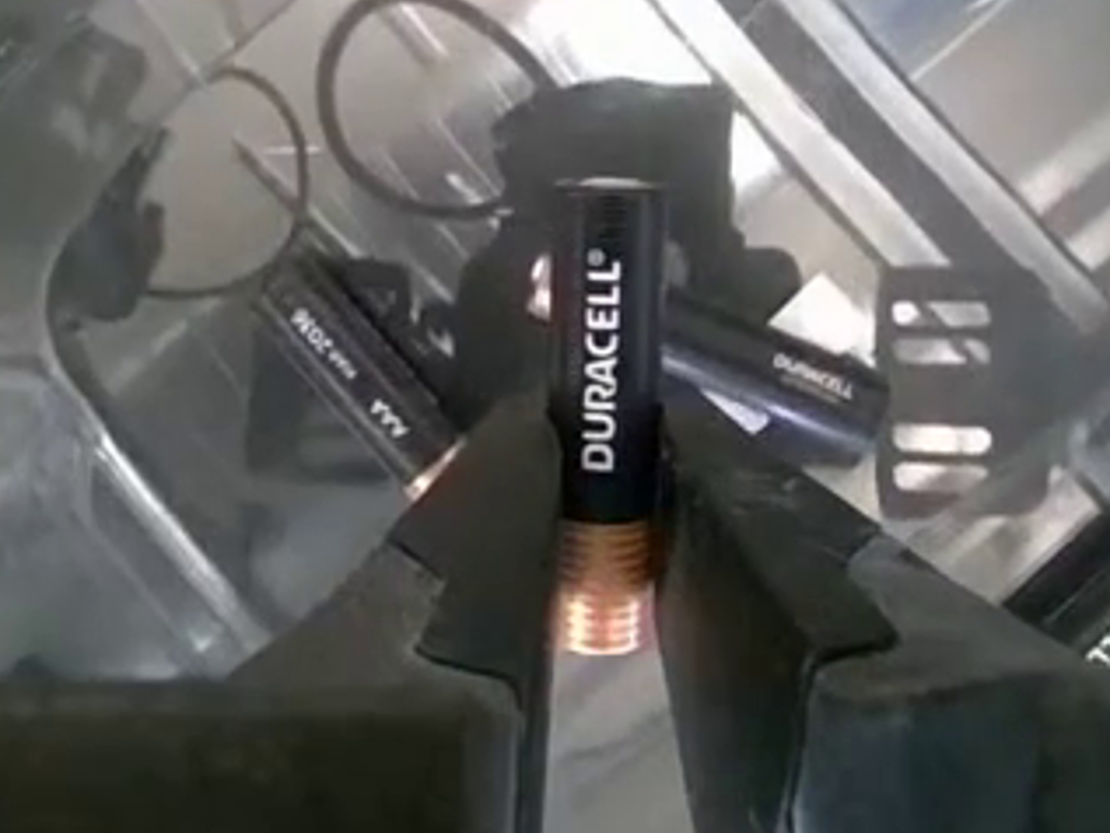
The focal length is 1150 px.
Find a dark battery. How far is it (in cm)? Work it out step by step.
Pixel: (590, 407)
Opposite edges: (607, 176), (607, 652)
Apparent size = 652 − 176 = 476 px
Actual size ≈ 4.3 cm
Distance = focal length × actual size / apparent size = 1150 × 4.3 / 476 = 10.4 cm
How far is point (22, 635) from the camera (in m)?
0.162
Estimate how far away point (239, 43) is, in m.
0.154
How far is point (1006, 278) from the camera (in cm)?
14.3
